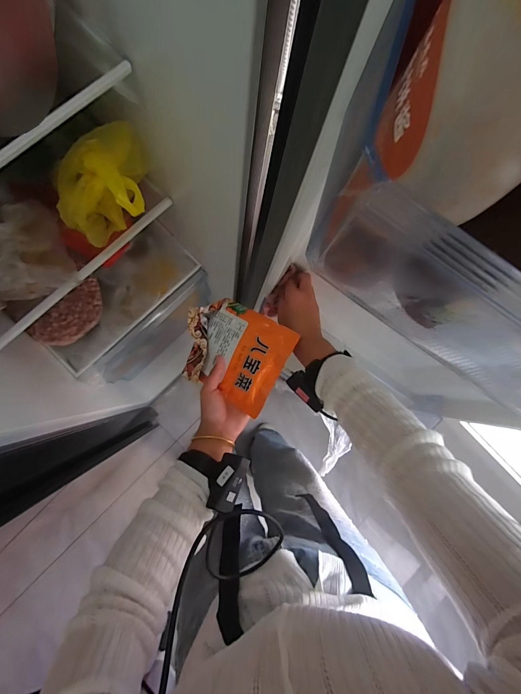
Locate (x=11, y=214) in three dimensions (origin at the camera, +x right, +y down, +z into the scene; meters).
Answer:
(-0.341, -0.182, 0.435)

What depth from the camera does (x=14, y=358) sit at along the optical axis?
621 mm

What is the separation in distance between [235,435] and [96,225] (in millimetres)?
418

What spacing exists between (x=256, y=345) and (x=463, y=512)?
30.3cm

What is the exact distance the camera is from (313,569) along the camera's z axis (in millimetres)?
393

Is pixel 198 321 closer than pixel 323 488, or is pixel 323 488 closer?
pixel 198 321

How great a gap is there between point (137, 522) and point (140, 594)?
7.2 centimetres

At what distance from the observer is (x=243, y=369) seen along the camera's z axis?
0.478 metres

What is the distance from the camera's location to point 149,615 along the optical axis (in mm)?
318

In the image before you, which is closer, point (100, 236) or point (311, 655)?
point (311, 655)

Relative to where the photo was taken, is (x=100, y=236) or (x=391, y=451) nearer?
(x=391, y=451)

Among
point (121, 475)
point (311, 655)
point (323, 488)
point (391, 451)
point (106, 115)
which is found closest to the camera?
point (311, 655)

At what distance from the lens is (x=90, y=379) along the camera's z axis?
0.782 meters

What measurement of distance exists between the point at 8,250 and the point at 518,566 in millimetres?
636

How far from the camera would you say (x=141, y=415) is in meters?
1.245

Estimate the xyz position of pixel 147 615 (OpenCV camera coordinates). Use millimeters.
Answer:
(-112, 268, 317)

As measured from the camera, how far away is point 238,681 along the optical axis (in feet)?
0.766

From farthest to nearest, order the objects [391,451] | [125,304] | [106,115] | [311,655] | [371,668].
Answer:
[125,304] > [106,115] > [391,451] > [311,655] > [371,668]

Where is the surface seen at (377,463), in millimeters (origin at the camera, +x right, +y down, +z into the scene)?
(137, 136, 374)

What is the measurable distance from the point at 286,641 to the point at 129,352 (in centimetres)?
77.3

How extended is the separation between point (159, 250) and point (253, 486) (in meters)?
0.790

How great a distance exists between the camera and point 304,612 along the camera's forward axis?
27.8cm

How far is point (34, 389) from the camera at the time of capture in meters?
0.680
